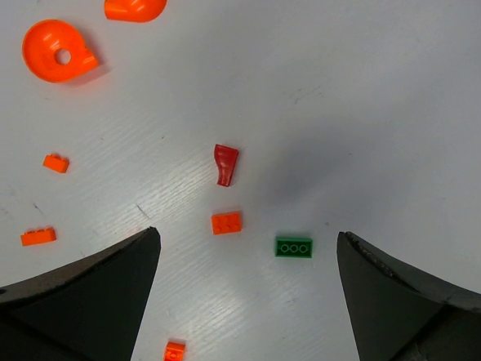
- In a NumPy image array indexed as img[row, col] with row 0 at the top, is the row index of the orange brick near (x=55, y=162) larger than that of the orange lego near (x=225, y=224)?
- no
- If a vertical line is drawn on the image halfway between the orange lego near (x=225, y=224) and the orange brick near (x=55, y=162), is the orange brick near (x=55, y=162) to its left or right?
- left
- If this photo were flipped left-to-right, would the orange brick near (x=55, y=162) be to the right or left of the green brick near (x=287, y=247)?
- right
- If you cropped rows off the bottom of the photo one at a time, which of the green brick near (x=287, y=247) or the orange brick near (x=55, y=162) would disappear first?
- the green brick
